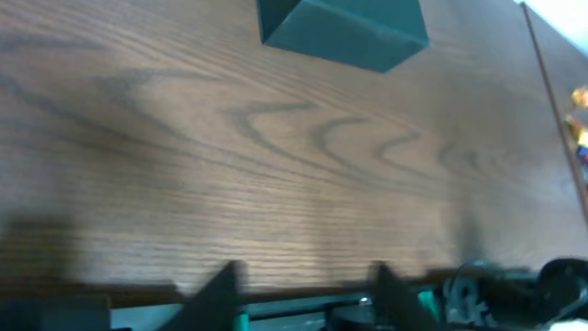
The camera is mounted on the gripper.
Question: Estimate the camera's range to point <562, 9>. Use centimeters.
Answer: About 105 cm.

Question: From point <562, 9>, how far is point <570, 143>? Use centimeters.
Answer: About 49 cm.

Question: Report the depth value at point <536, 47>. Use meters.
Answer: About 0.94 m.

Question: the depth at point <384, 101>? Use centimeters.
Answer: About 47 cm.

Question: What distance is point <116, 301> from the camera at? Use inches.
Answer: About 10 in.

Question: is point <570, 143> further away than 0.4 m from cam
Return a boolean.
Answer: True

